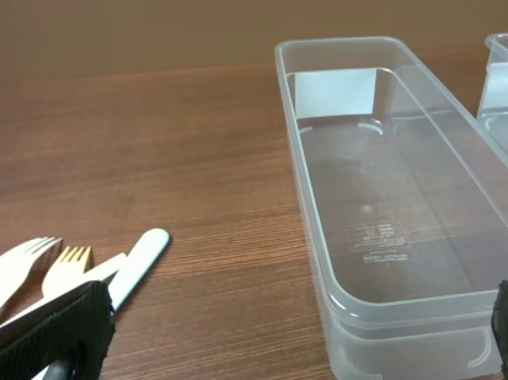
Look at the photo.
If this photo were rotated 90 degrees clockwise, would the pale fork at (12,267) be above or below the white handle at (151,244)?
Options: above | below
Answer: above
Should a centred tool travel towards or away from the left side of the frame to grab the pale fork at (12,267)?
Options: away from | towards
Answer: towards
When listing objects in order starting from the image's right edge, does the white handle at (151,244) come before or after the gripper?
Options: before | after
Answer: after
